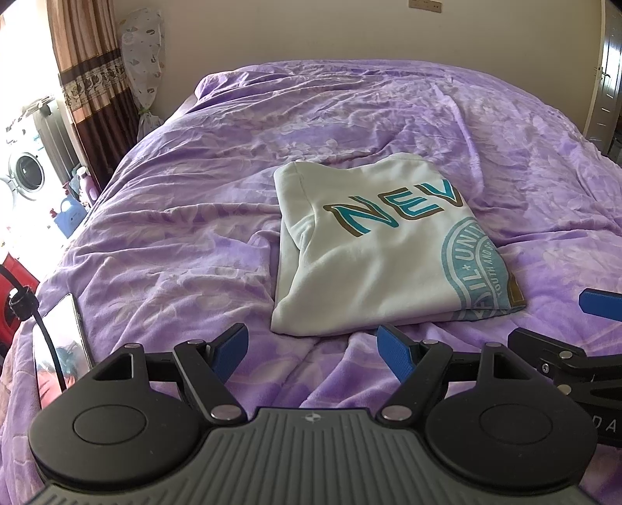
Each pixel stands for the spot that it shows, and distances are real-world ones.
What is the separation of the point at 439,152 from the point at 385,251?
37.0 cm

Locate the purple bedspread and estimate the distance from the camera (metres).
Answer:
(193, 217), 0.352 metres

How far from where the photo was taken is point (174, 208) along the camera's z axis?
1.153 ft

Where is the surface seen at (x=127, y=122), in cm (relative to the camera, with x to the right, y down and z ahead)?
(-121.2, -89.4, 149.1)

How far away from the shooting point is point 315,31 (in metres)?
1.515

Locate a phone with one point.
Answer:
[57,342]

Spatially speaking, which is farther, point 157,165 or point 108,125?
point 108,125

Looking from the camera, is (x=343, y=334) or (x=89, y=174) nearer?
(x=343, y=334)

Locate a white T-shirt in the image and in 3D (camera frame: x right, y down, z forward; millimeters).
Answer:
(373, 253), at (58, -4, 263)

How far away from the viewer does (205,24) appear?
4.567 feet

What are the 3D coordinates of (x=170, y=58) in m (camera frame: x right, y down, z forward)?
(-0.993, -1.415, 1.523)

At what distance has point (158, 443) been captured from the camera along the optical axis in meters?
0.047

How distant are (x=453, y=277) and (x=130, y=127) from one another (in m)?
2.064

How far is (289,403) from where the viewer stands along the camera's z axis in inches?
7.13

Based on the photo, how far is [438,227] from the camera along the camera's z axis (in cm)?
30.3

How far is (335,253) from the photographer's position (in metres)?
0.263

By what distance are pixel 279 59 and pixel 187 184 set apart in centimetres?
174.8

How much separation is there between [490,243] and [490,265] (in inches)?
1.59

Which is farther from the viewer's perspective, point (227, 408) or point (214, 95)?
point (214, 95)

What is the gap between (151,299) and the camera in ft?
0.714
